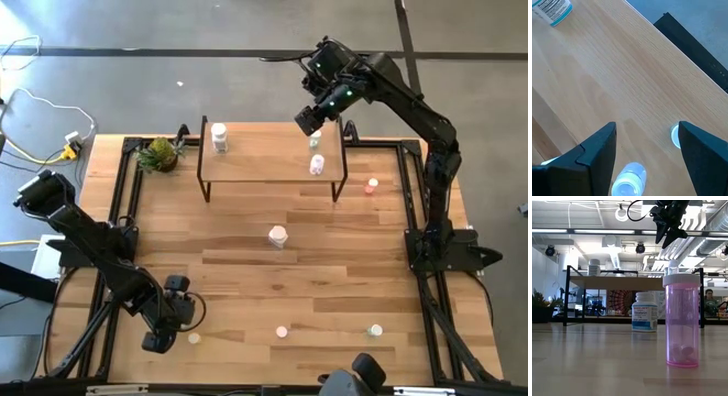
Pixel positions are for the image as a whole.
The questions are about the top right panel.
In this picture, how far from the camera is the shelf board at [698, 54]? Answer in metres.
Around 0.733 metres.
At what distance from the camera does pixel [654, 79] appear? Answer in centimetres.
Around 24.9 centimetres.
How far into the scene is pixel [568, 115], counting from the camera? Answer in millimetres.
Around 266 millimetres.
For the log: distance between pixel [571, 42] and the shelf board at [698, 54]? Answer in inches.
Around 23.6 inches.
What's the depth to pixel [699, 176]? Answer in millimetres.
Around 80 millimetres.
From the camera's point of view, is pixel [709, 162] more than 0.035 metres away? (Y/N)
Y.
